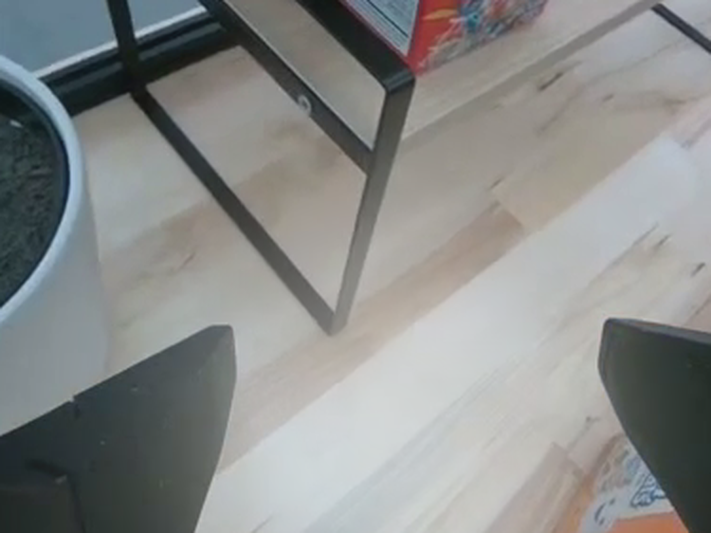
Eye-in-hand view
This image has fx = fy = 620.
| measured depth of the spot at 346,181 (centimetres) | 37 |
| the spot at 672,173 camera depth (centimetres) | 41 |
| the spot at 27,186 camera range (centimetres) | 21 |
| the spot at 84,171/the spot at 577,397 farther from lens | spot at 577,397 |
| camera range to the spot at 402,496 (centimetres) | 29 |
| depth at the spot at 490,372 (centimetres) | 33 |
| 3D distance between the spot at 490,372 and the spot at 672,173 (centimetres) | 21 |
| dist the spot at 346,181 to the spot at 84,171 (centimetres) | 20 |
